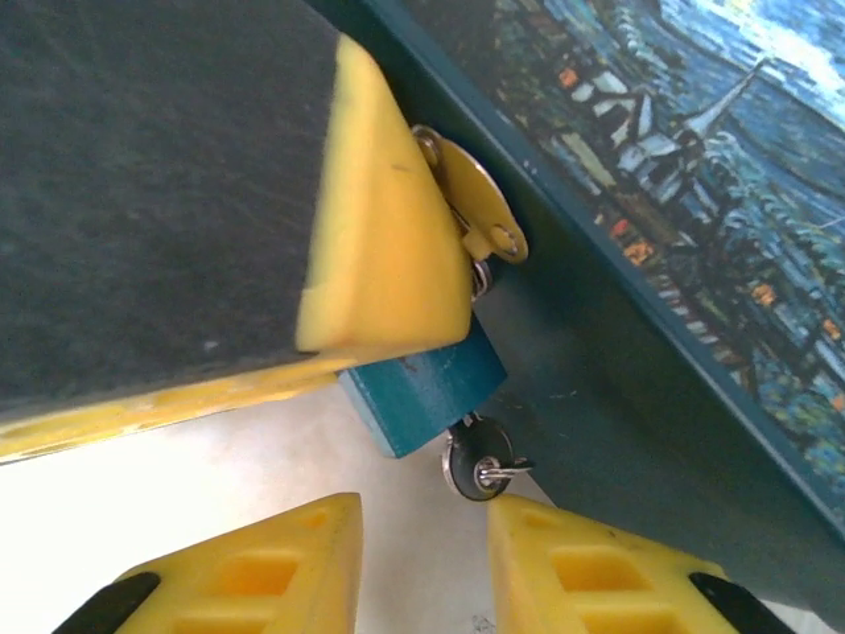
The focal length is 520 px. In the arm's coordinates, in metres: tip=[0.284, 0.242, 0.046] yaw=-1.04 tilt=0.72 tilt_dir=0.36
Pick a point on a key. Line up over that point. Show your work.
Key: at (478, 465)
Spot straight below the gripper: (402, 502)
Offset right in the image ≈ 0.010 m
Offset up in the image ≈ 0.009 m
Image right, in the arm's axes = (cos(yaw), sin(yaw)) = (cos(-1.04), sin(-1.04)) = (0.506, -0.862)
Image up, in the arm's axes = (-sin(yaw), cos(yaw)) = (0.862, 0.506)
Move = offset right · image right + offset up · image up = 0.010 · (0.506, -0.862) + 0.009 · (0.862, 0.506) = (0.013, -0.004) m
New position = tip + move = (0.284, 0.242) + (0.013, -0.004) = (0.297, 0.238) m
Distance to move = √(0.013² + (-0.004)²) = 0.014 m
Lined up before the move (within 0.02 m)? 0.014 < 0.02, so yes
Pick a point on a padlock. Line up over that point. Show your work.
Padlock: at (420, 392)
Spot straight below the gripper: (402, 502)
Offset right in the image ≈ -0.003 m
Offset up in the image ≈ 0.020 m
Image right, in the arm's axes = (cos(yaw), sin(yaw)) = (cos(-1.04), sin(-1.04)) = (0.506, -0.862)
Image up, in the arm's axes = (-sin(yaw), cos(yaw)) = (0.862, 0.506)
Move = offset right · image right + offset up · image up = -0.003 · (0.506, -0.862) + 0.020 · (0.862, 0.506) = (0.016, 0.013) m
New position = tip + move = (0.284, 0.242) + (0.016, 0.013) = (0.300, 0.255) m
Distance to move = √(0.016² + 0.013²) = 0.021 m
Lined up before the move (within 0.02 m)? 0.021 ≥ 0.02, so no
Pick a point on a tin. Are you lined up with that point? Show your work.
Tin: at (660, 198)
Spot straight below the gripper: (402, 502)
Offset right in the image ≈ 0.028 m
Offset up in the image ≈ 0.045 m
Image right, in the arm's axes = (cos(yaw), sin(yaw)) = (cos(-1.04), sin(-1.04)) = (0.506, -0.862)
Image up, in the arm's axes = (-sin(yaw), cos(yaw)) = (0.862, 0.506)
Move = offset right · image right + offset up · image up = 0.028 · (0.506, -0.862) + 0.045 · (0.862, 0.506) = (0.053, -0.001) m
New position = tip + move = (0.284, 0.242) + (0.053, -0.001) = (0.337, 0.241) m
Distance to move = √(0.053² + (-0.001)²) = 0.053 m
Lined up (within 0.02 m)? 0.053 ≥ 0.02, so no
